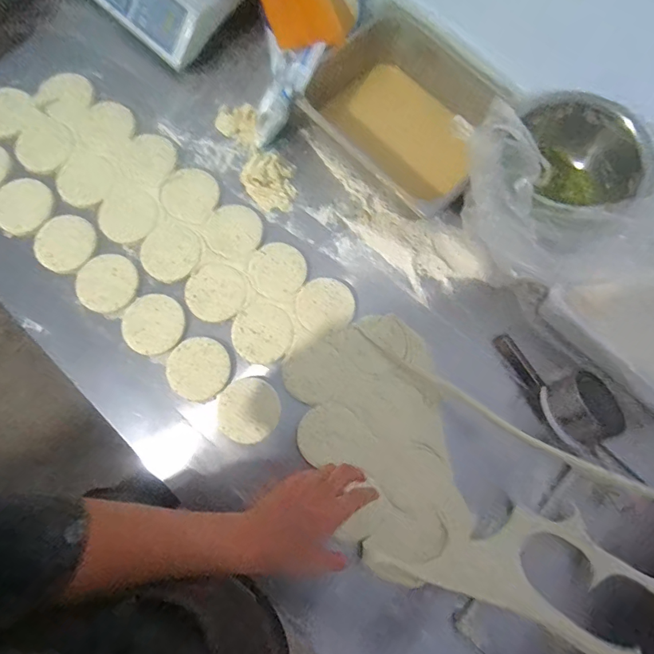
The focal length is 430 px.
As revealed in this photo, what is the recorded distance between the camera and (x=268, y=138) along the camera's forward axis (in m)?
0.75

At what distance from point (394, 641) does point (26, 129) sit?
103.8 cm

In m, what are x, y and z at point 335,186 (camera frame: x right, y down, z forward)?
(0.015, -0.248, 0.752)

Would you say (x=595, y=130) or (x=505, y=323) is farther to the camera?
(x=505, y=323)

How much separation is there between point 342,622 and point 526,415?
0.42 m

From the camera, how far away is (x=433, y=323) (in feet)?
2.41

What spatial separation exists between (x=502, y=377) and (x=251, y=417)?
0.41 metres

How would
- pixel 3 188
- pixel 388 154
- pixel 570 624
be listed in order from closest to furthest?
1. pixel 570 624
2. pixel 3 188
3. pixel 388 154

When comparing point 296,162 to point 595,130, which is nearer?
point 595,130

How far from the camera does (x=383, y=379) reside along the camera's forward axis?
680mm

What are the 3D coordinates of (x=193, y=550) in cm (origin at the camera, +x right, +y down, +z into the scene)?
(-12.6, 21.2, 40.5)

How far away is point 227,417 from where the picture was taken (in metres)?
0.69

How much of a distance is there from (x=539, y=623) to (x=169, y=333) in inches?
27.04

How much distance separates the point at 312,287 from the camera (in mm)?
696

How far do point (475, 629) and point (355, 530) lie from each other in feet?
0.70

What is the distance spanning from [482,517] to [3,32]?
4.057ft

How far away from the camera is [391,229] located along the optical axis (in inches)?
29.59

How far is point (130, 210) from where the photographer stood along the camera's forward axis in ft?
2.46

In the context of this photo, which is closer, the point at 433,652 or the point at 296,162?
the point at 433,652

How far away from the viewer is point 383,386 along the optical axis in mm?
680

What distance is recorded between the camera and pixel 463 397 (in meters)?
0.71

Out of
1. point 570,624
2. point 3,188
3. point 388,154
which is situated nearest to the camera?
point 570,624

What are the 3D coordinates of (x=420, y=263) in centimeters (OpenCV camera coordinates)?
(16.2, -11.0, 74.2)
